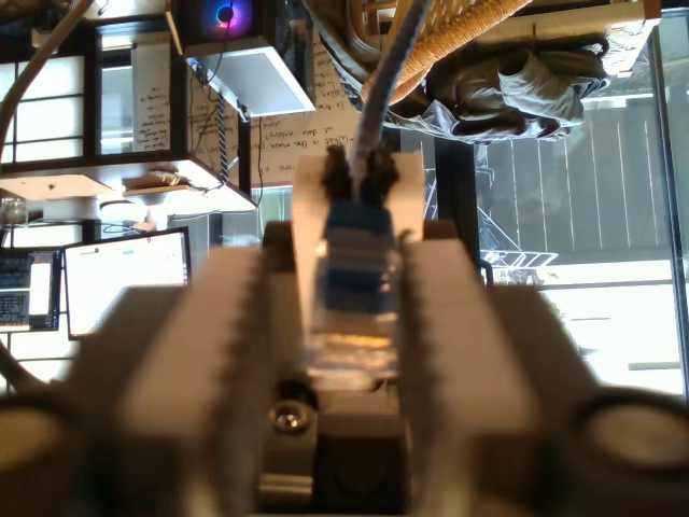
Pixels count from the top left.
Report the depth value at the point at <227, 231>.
Around 2.91 meters.
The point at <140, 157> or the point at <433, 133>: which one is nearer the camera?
The point at <140, 157>.
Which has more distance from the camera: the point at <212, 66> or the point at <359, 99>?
The point at <359, 99>.
